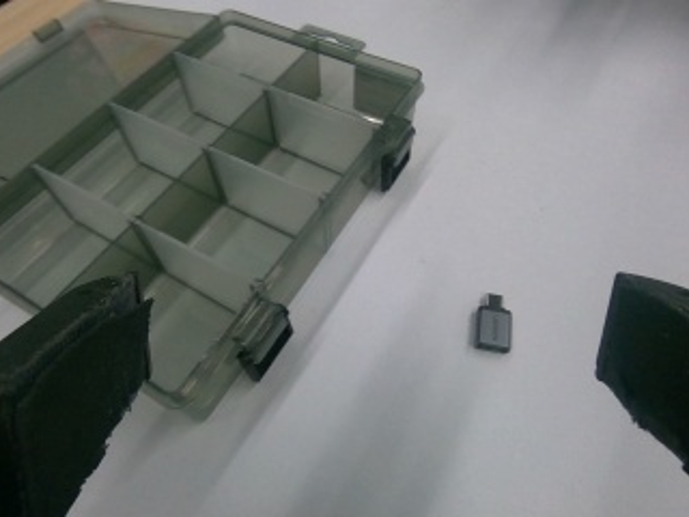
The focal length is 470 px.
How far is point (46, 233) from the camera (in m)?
0.236
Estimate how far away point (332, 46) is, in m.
0.262
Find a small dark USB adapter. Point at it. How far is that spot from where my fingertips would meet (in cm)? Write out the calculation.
Where the fingertips would meet: at (371, 289), depth ≈ 11.4 cm
Small dark USB adapter: at (494, 317), depth ≈ 20.4 cm
Ahead = object depth - fingertip depth = 20.4 - 11.4 = 9.0 cm
Right of the fingertips ≈ 6.1 cm
Down from the fingertips ≈ 1.8 cm
Straight-line distance = √(ahead² + right² + down²) = √(9.0² + 6.1² + 1.8²) = 11.0 cm
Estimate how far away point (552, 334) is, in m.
0.207
